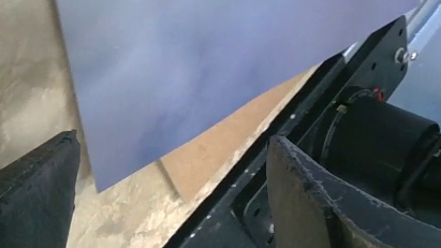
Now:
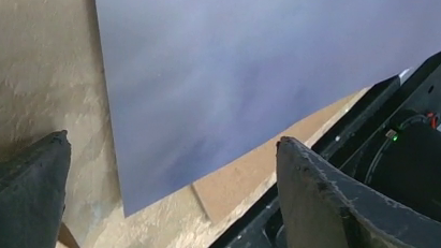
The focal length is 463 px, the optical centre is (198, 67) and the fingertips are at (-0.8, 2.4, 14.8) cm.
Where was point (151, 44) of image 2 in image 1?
[107, 19]
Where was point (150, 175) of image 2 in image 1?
[118, 151]
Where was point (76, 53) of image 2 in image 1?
[39, 28]
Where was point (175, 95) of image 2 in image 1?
[134, 69]
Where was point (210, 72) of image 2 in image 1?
[166, 47]
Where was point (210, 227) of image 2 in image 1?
[180, 205]
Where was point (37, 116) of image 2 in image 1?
[4, 90]
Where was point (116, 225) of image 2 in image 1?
[88, 203]
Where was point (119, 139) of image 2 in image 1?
[85, 113]
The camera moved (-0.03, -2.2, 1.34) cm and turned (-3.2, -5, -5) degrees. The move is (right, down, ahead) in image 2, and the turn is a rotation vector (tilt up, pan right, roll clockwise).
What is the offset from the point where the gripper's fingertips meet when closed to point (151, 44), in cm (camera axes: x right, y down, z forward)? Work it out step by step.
In image 1: (107, 19)
Lens distortion: small
Corrected for the turn = (107, 19) rotated by (3.2, 5, 5) degrees = (153, -12)
Shift in y = -12 − 44 = -56 px
Pixels from centre = -12 − 67 = -79 px
Depth = (focal length × move down − pixels from centre × move ahead) / shift = (463 × (-2.2) − (-79) × 1.34) / (-56) = (-1018.6 − (-105.86)) / (-56) = -912.74 / (-56) = 16.3 cm
Right of the camera = (x − centre x) × depth / focal length = (151 − 198) × 16.3 / 463 = -1.7 cm
Down from the camera = (y − centre y) × depth / focal length = (44 − 67) × 16.3 / 463 = -0.8 cm
From the fingertips = (right, down, depth) − fingertips = (-1.7, -0.8, 16.3) − (-0.8, 2.4, 14.8) = (-0.9, -3.2, 1.5) cm
Between the fingers? no
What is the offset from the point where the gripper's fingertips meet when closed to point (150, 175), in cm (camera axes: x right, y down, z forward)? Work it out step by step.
In image 1: (118, 151)
Lens distortion: small
Corrected for the turn = (118, 151) rotated by (3.2, 5, 5) degrees = (154, 118)
Shift in y = 118 − 175 = -57 px
Pixels from centre = 118 − 67 = 51 px
Depth = (focal length × move down − pixels from centre × move ahead) / shift = (463 × (-2.2) − 51 × 1.34) / (-57) = (-1018.6 − 68.34) / (-57) = -1086.94 / (-57) = 19.1 cm
Right of the camera = (x − centre x) × depth / focal length = (150 − 198) × 19.1 / 463 = -2.0 cm
Down from the camera = (y − centre y) × depth / focal length = (175 − 67) × 19.1 / 463 = 4.5 cm
From the fingertips = (right, down, depth) − fingertips = (-2.0, 4.5, 19.1) − (-0.8, 2.4, 14.8) = (-1.2, 2.1, 4.3) cm
Between the fingers? no
